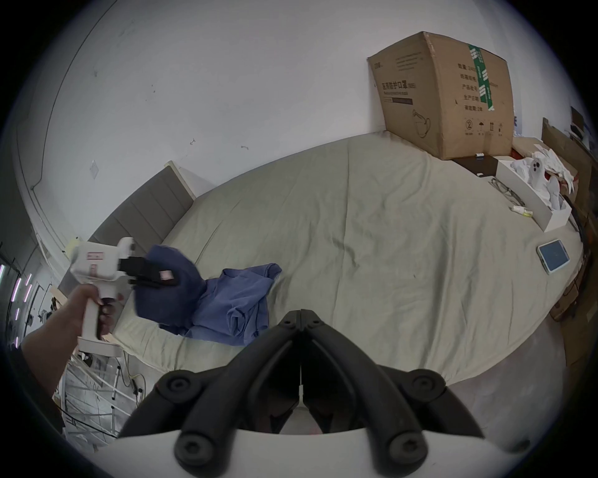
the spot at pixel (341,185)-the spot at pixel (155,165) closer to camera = spot at pixel (341,185)
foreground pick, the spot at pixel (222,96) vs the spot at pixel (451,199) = spot at pixel (451,199)
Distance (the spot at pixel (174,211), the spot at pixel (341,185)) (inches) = 43.7
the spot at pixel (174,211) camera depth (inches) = 40.2
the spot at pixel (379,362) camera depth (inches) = 7.5
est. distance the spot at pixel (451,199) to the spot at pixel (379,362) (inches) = 16.7
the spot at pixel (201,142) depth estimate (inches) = 39.0
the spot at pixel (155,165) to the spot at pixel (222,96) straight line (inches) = 32.0
